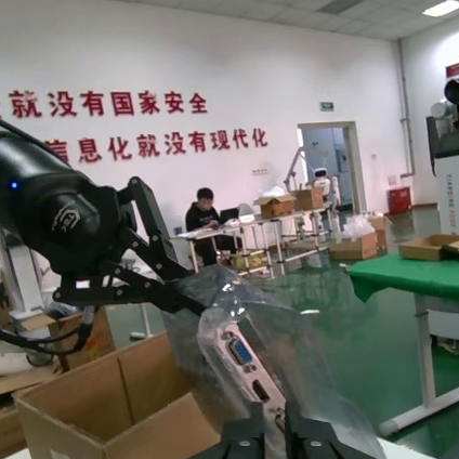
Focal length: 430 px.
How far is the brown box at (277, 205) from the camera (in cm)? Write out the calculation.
Real size ≈ 38.8 cm
Edge pixels: (261, 208), (294, 204)
Apparent size = √((294 − 261)² + (208 − 204)²) = 33 px
Distance from the camera = focal length × real size ÷ apparent size = 430 × 38.8 ÷ 33 = 505.6 cm
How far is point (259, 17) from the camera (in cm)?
591.9
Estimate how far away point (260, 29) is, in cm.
603.2
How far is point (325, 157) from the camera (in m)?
6.69
